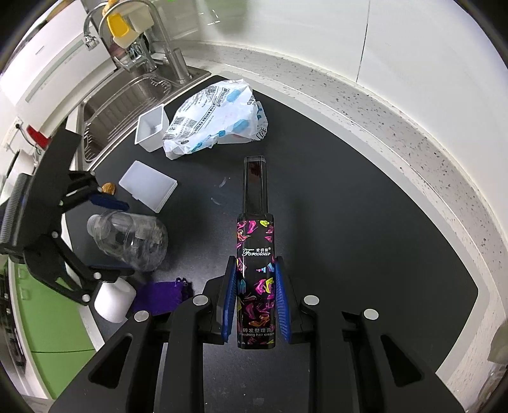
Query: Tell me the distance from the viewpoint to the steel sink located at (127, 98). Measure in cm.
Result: 48.8 cm
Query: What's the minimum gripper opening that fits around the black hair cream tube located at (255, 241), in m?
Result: 0.022 m
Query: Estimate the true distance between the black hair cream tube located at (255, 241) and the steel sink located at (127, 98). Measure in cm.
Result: 72.7 cm
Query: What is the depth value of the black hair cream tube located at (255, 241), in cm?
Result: 11.2 cm
